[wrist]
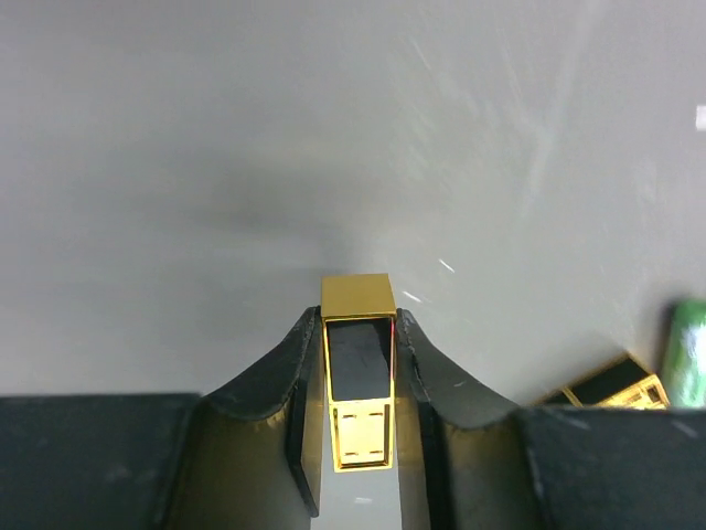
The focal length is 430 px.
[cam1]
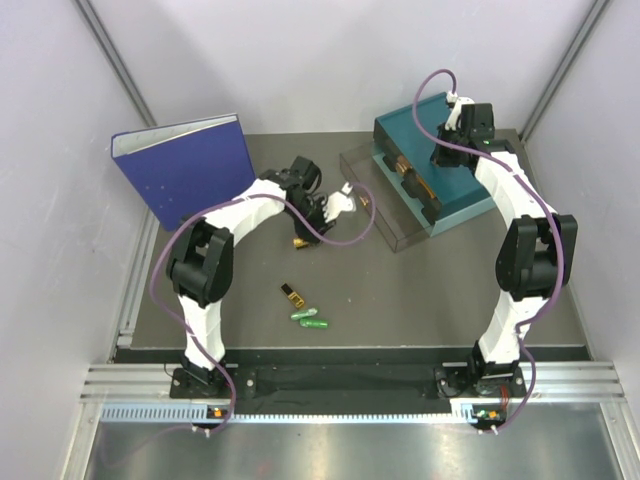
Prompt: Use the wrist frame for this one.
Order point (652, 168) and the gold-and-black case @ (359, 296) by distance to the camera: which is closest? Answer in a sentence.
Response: The nearer one is the gold-and-black case @ (359, 296).

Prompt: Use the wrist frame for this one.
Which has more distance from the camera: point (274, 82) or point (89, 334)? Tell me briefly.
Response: Probably point (89, 334).

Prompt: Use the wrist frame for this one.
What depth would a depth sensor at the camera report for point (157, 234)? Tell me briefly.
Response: About 7.2 inches.

